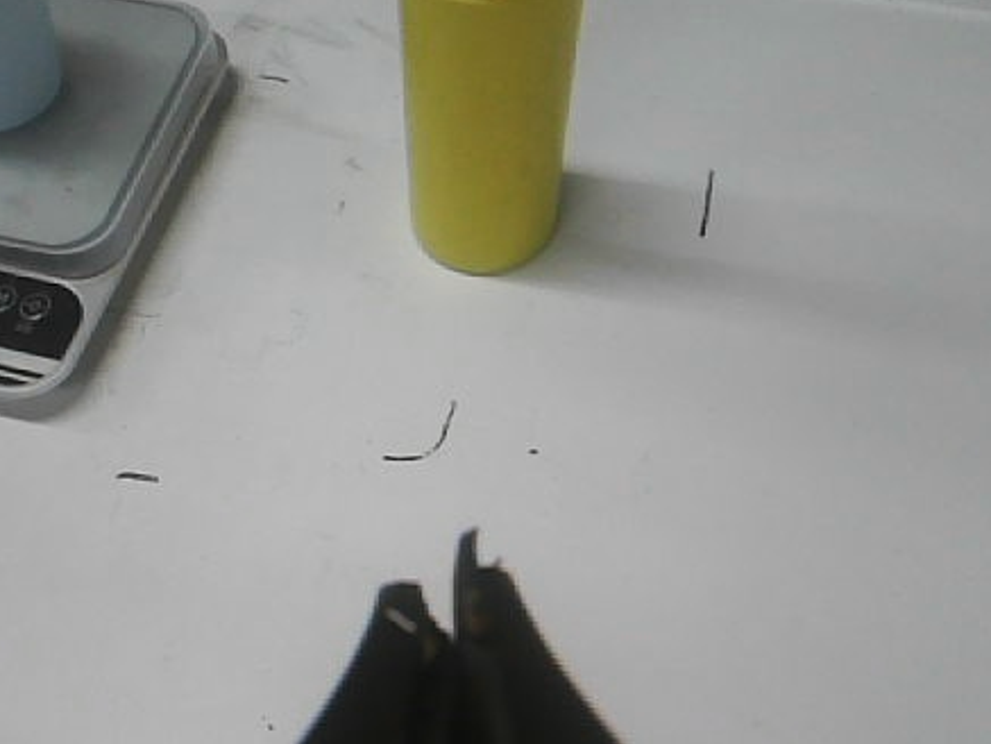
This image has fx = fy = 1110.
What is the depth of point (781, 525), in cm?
40.5
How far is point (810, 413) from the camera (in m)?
0.430
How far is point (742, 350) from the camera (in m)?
0.447
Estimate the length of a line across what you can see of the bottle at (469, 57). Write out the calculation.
True size ≈ 5.8 cm
Edge pixels: (404, 57), (574, 57)
Size in the image = 574 − 404 = 170 px
